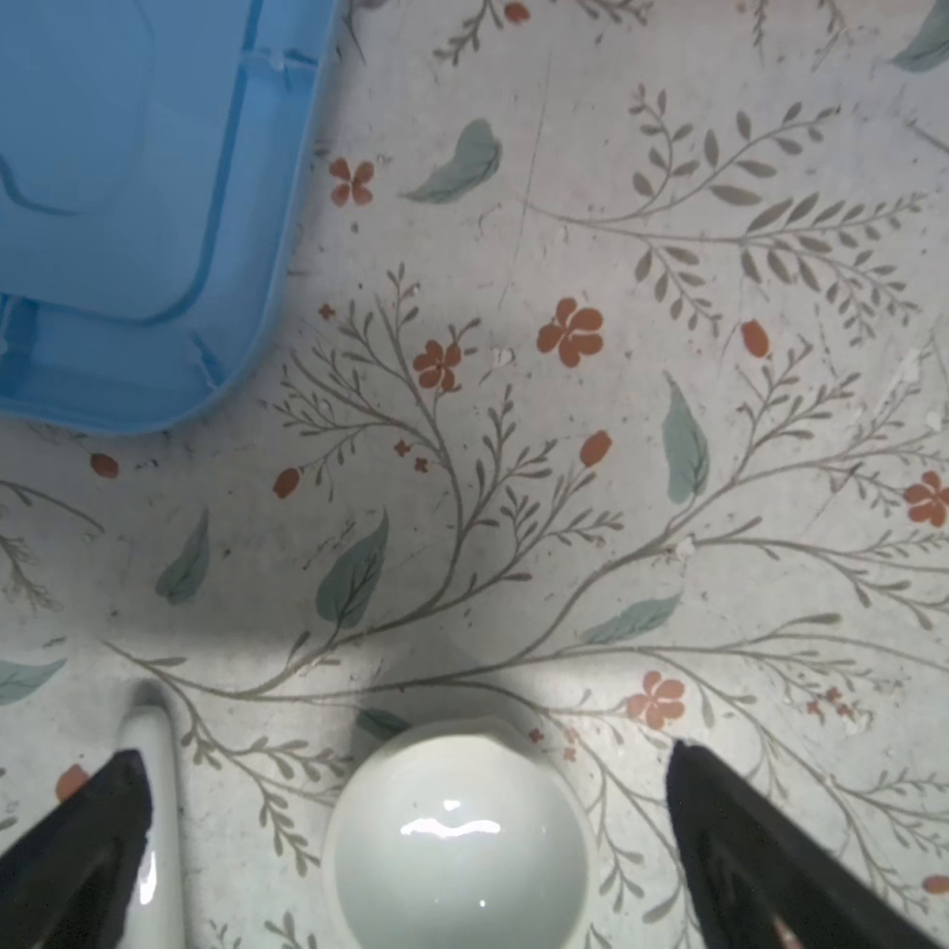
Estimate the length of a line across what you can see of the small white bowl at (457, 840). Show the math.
Physical span ≈ 6.5 cm
Edge pixels: (325, 833), (591, 833)
Span in the image = 591 − 325 = 266 px
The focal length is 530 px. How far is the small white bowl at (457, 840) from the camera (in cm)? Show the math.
Depth = focal length × physical span ÷ span in the image = 530 × 6.5 ÷ 266 = 13.0 cm
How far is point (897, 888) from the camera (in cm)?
14.8
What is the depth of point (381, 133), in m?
0.138
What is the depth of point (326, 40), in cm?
11.9
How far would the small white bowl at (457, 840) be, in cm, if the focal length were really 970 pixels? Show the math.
Depth = focal length × physical span ÷ span in the image = 970 × 6.5 ÷ 266 = 23.7 cm
